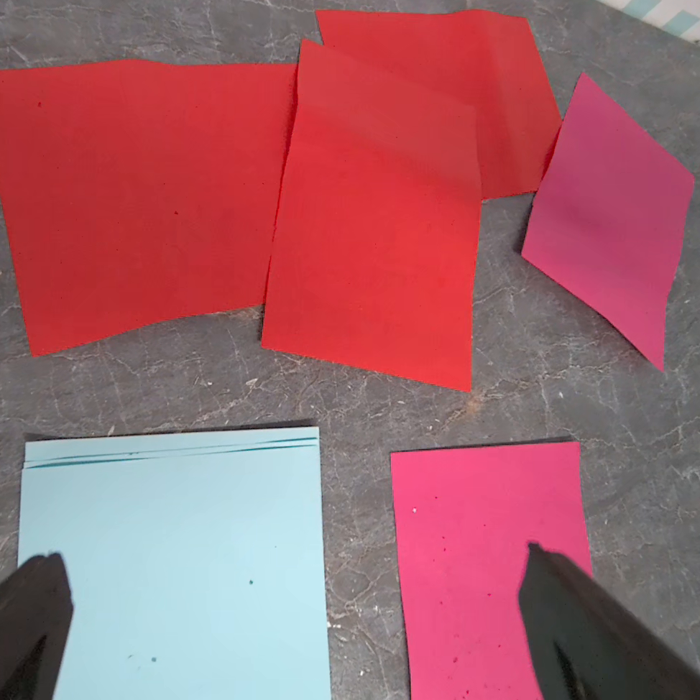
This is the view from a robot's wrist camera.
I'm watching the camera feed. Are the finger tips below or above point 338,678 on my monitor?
above
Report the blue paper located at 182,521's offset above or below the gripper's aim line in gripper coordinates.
10.8 centimeters down
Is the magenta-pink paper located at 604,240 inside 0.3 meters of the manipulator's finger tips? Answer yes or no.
no
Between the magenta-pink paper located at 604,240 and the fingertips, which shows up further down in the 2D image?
the fingertips
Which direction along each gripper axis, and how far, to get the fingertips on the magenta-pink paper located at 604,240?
25.7 centimeters right, 3.7 centimeters down, 31.1 centimeters forward
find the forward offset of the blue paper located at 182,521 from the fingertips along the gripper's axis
roughly 11.1 centimeters
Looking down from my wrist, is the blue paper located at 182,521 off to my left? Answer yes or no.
yes
